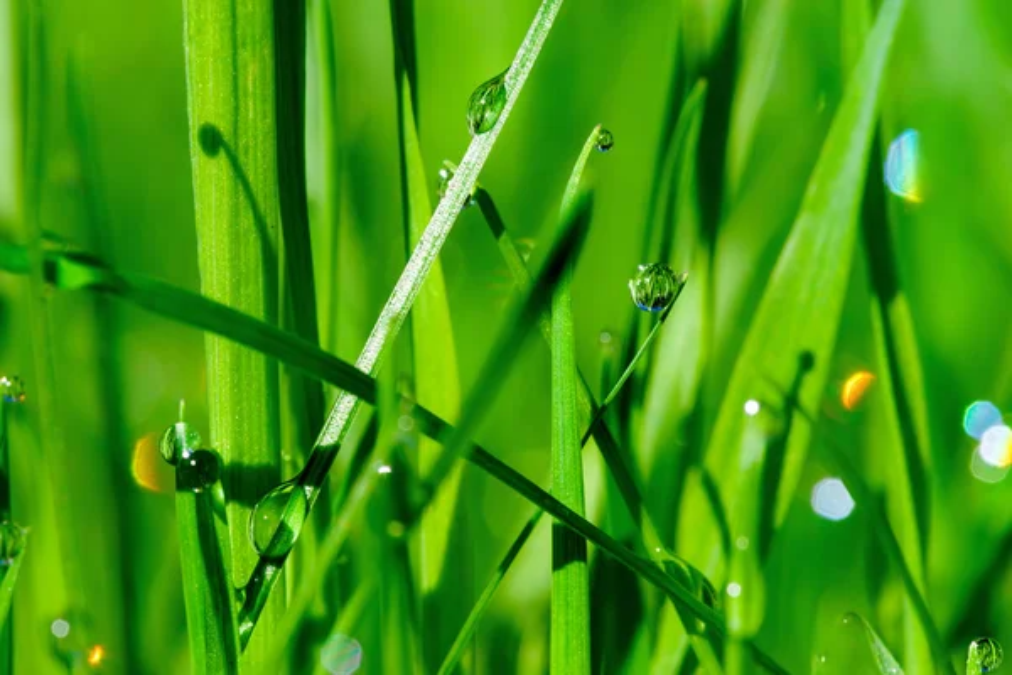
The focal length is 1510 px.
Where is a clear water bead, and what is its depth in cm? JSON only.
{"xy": [279, 520], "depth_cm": 7.7}
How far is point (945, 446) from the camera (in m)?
0.111
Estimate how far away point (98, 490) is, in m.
0.106
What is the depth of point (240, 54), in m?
0.081
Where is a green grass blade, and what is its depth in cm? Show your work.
Position in the image: (567, 469)
Edge pixels: (567, 672), (592, 130)
Size in the image = √((592 - 567)² + (672 - 130)²) = 543 px
Real size ≈ 2.7 cm
Distance = focal length × real size / size in the image = 1510 × 2.7 / 543 = 7.5 cm
